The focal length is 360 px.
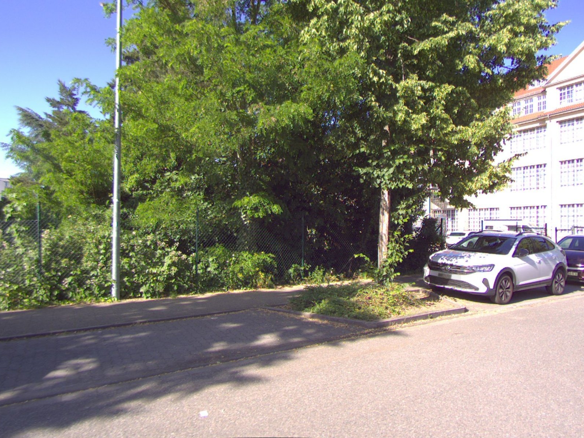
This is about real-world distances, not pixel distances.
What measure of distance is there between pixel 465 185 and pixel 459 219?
2167 inches

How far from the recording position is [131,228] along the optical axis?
965 centimetres

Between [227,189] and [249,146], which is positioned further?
[227,189]

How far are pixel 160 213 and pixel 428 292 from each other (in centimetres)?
647

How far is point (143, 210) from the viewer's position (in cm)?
838

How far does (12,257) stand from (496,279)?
10423mm

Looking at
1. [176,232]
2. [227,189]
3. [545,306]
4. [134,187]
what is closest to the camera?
[545,306]

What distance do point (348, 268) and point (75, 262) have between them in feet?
23.3

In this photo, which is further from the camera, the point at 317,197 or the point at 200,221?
the point at 317,197

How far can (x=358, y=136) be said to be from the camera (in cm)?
757

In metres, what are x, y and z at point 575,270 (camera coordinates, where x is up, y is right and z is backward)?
(-1.46, 8.24, -10.97)

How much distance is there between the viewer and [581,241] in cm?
1344

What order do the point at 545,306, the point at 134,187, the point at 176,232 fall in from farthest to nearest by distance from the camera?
the point at 134,187 → the point at 176,232 → the point at 545,306

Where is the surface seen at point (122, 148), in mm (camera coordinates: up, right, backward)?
(1408, -3505, -7239)

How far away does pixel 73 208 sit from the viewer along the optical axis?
850 cm

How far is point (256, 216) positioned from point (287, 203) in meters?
1.34

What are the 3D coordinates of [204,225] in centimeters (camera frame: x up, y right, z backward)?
(-14, -209, -845)

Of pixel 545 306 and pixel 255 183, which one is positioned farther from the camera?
pixel 255 183

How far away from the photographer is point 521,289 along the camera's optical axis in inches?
378

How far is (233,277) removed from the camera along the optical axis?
28.2 feet

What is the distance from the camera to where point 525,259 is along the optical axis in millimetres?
8637

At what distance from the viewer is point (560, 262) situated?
9.76 meters

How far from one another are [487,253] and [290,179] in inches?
197
